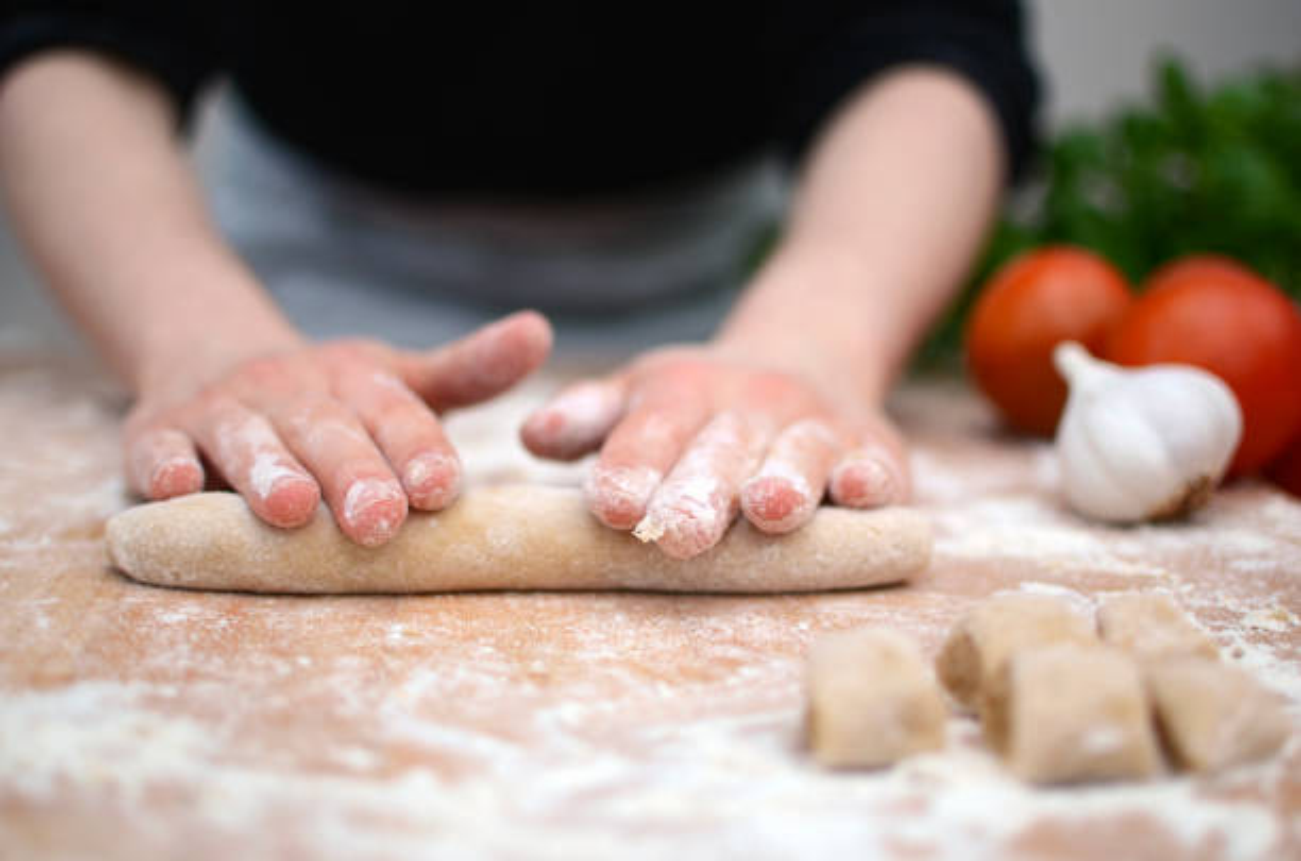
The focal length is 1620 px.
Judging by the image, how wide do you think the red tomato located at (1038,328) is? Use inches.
3.1 in
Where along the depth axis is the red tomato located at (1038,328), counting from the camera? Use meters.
0.716 m
